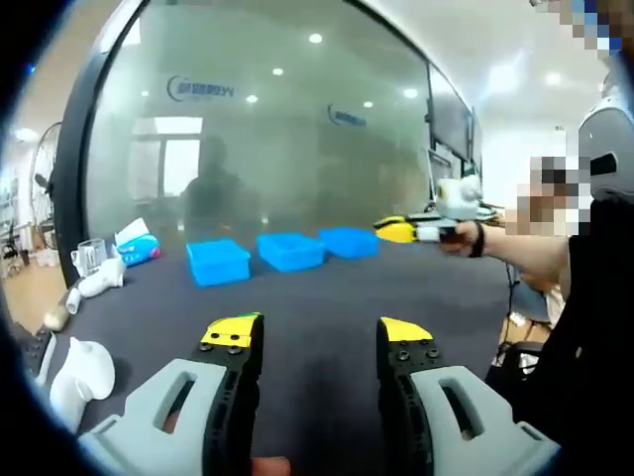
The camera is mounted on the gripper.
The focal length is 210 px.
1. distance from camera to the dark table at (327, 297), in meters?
Somewhere near 0.345 m.
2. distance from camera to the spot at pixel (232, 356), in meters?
Somewhere near 0.068 m.
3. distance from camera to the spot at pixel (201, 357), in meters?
Somewhere near 0.063 m.
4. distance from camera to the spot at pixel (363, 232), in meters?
Somewhere near 0.663 m.
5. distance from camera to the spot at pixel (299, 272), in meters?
Somewhere near 0.458 m.
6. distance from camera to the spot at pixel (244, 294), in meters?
Somewhere near 0.342 m.
